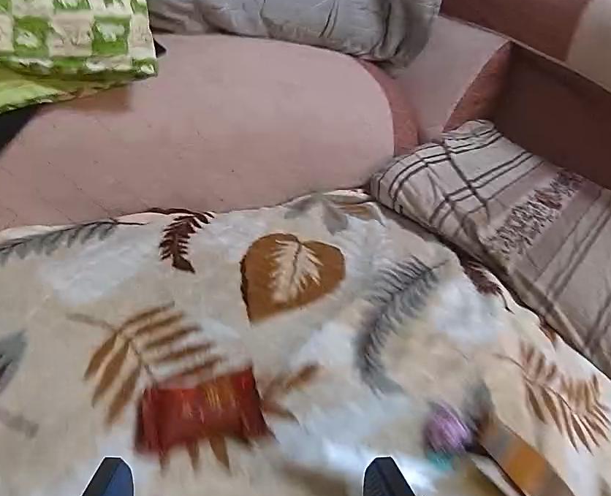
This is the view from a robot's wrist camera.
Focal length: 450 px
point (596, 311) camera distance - 49 cm.
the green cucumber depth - No green cucumber in view.
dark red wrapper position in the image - (198, 415)
